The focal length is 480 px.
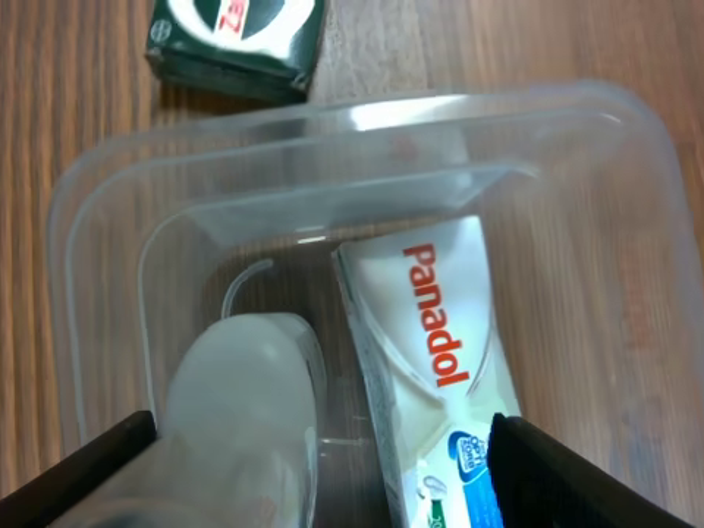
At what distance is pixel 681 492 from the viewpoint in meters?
0.202

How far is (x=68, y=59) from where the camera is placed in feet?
0.630

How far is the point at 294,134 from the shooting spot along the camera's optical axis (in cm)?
19.8

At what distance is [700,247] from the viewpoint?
214 millimetres

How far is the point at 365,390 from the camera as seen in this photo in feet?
0.631

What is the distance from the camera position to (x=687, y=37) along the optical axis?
0.730ft

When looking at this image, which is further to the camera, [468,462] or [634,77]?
[634,77]

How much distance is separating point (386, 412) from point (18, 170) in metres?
0.174

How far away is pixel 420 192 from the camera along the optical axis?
0.664 feet

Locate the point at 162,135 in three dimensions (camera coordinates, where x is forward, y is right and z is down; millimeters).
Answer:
(193, -78, -53)

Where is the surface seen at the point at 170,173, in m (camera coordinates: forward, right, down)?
(0.192, -0.074, -0.037)

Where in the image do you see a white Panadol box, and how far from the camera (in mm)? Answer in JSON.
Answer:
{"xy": [437, 365], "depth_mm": 160}

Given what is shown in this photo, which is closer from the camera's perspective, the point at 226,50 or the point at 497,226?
the point at 226,50

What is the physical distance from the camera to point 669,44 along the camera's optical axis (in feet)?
0.726

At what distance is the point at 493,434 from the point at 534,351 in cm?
11.5

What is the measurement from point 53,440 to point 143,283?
2.70 inches

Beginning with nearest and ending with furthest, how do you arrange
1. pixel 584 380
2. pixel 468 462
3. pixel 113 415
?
pixel 468 462, pixel 113 415, pixel 584 380

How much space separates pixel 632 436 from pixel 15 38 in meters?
0.306
